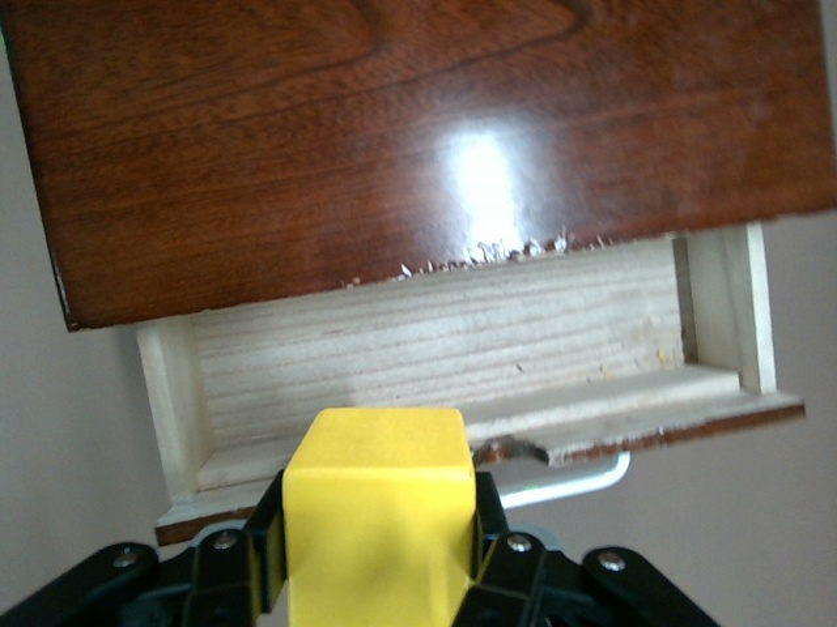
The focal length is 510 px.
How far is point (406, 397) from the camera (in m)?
0.303
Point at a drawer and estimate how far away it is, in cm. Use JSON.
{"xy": [580, 355], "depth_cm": 31.6}
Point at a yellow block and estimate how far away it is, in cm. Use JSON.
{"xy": [379, 502], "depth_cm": 13.7}
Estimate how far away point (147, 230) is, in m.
0.200
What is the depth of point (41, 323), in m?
0.343
